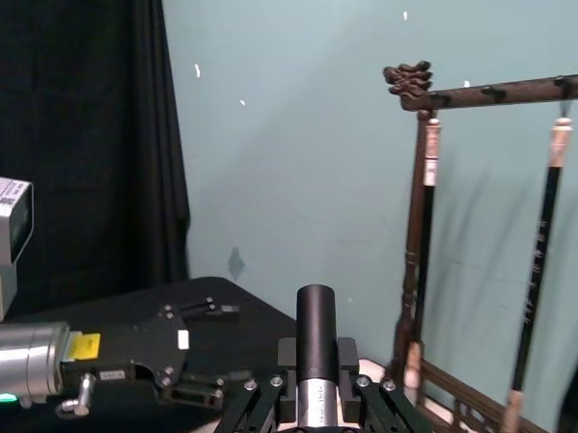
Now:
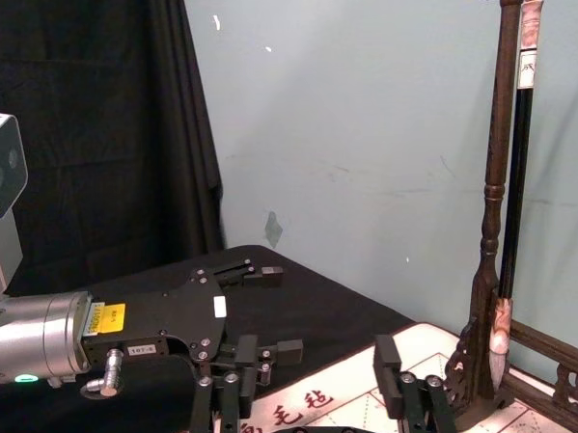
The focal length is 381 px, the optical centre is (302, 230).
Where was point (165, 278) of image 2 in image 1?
[129, 305]
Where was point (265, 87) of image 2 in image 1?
[237, 135]
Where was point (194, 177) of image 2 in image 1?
[163, 209]
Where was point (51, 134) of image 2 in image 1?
[27, 160]
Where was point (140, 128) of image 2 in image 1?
[115, 159]
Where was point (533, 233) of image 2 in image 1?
[450, 287]
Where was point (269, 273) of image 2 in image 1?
[228, 311]
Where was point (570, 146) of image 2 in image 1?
[477, 220]
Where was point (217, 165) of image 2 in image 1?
[186, 198]
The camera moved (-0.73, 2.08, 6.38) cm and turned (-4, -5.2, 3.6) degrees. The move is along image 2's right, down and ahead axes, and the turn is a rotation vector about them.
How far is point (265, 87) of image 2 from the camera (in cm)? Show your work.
In image 1: (237, 135)
Lens distortion: small
Corrected for the turn = (237, 135) rotated by (4, 5.2, -3.6) degrees = (265, 111)
Parallax in y = 111 - 87 = 24 px
Pixels from centre = 111 - 230 = -119 px
Depth = (focal length * move down - pixels from centre * move ahead) / parallax = (381 * 2.08 - (-119) * 6.38) / 24 = (792.48 - (-759.22)) / 24 = 1551.7 / 24 = 64.7 cm
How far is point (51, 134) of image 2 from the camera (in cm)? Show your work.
In image 1: (27, 160)
Lens distortion: small
Corrected for the turn = (27, 160) rotated by (4, 5.2, -3.6) degrees = (69, 153)
Parallax in y = 153 - 134 = 19 px
Pixels from centre = 153 - 230 = -77 px
Depth = (focal length * move down - pixels from centre * move ahead) / parallax = (381 * 2.08 - (-77) * 6.38) / 19 = (792.48 - (-491.26)) / 19 = 1283.74 / 19 = 67.6 cm
